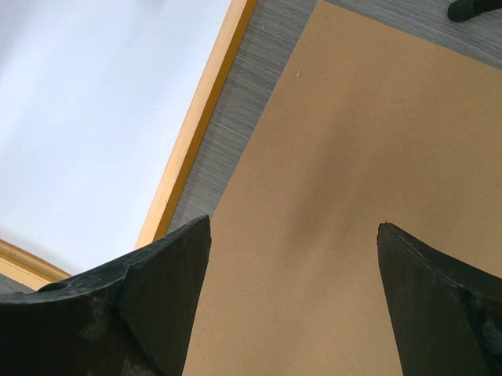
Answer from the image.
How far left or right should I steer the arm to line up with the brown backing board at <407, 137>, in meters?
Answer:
Something like 0.101 meters to the right.
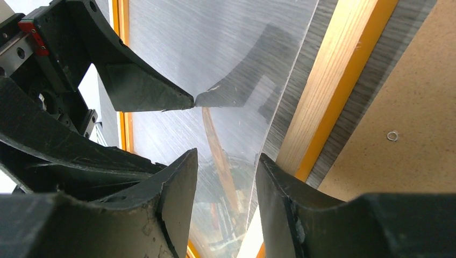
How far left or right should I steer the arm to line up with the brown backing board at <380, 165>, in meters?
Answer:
Something like 0.075 meters to the right.
